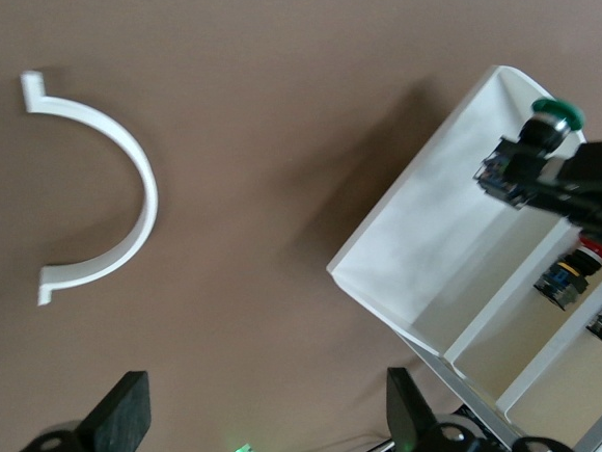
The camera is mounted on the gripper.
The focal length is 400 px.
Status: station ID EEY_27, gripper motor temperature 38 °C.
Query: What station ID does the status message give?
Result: The station ID is EEY_27.
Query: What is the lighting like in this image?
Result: Soft light with blurry shadows.
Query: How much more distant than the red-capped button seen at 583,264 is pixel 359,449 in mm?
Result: 342
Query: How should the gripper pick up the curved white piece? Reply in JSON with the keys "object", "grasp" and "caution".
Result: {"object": "curved white piece", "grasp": "close the fingers across the narrow band near the middle of the arc", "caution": "use light force, since the thin band could bend or slip"}
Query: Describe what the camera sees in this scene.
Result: A curved white piece with a short tab at each end lies on a plain brown surface at the left. On the right is a white tray with divided compartments, with black parts at it that look like push-button switches, one with a green top and one with a red part. Dark gripper parts show along the bottom edge.
